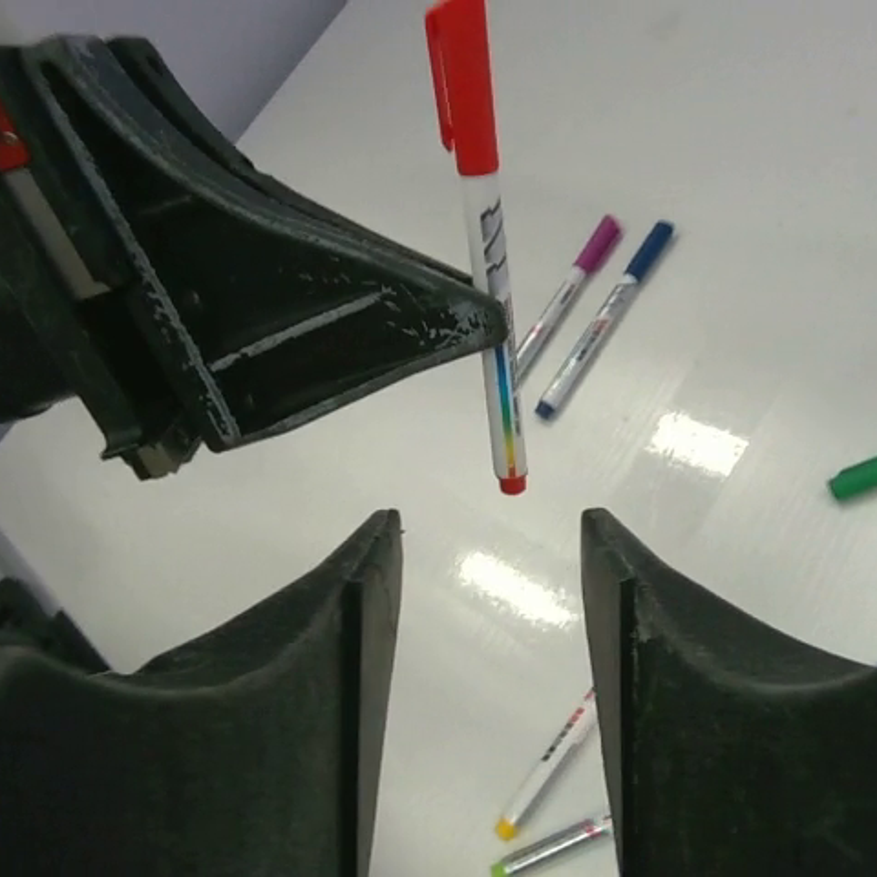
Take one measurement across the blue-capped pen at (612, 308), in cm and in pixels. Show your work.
Physical size ≈ 14.1 cm
Endpoints: (542, 417), (669, 222)
Size in pixels = √((669 - 542)² + (417 - 222)²) = 233 px
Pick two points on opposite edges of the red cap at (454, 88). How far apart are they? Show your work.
Physical size ≈ 1.3 cm
Endpoints: (435, 90), (489, 85)
Size in pixels = √((489 - 435)² + (90 - 85)²) = 54 px
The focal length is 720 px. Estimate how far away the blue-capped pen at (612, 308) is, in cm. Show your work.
Distance = focal length × physical size / size in pixels = 720 × 14.1 / 233 = 43.6 cm
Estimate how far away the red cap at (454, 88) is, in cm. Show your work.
Distance = focal length × physical size / size in pixels = 720 × 1.3 / 54 = 17.3 cm
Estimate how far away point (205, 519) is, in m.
0.491
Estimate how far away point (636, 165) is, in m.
0.470
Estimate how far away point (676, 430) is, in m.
0.380
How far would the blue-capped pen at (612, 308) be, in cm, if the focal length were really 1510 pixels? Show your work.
Distance = focal length × physical size / size in pixels = 1510 × 14.1 / 233 = 91.4 cm
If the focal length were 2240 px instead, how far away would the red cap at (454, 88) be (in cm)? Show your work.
Distance = focal length × physical size / size in pixels = 2240 × 1.3 / 54 = 53.9 cm
